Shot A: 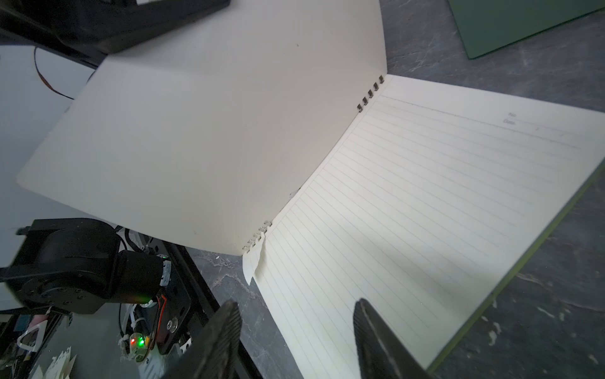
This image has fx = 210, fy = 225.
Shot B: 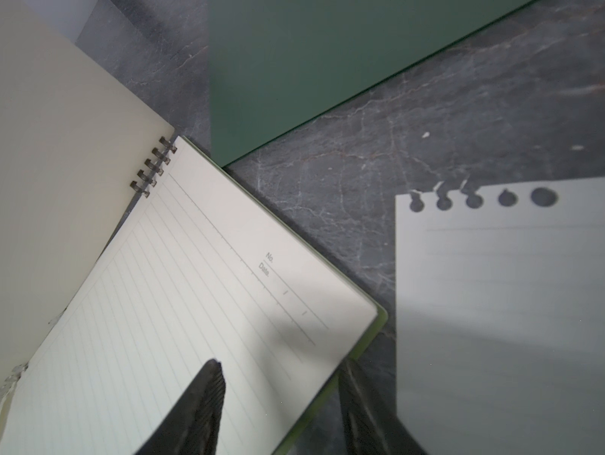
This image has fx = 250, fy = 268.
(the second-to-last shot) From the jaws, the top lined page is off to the right as seen in the photo.
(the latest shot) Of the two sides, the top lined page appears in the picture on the left.
